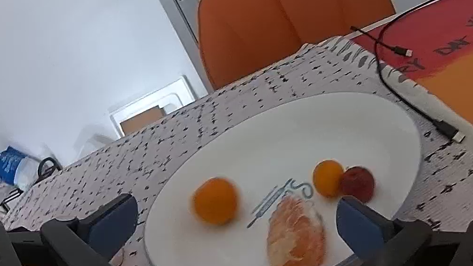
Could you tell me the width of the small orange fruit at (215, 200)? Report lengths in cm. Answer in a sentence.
From the image, the width of the small orange fruit at (215, 200) is estimated at 3 cm.
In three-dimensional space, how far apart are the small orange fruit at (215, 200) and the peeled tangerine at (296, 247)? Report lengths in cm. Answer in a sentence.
The distance of the small orange fruit at (215, 200) from the peeled tangerine at (296, 247) is about 8 cm.
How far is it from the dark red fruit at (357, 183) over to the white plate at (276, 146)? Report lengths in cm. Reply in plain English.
Straight-line distance, the dark red fruit at (357, 183) to the white plate at (276, 146): 11 cm.
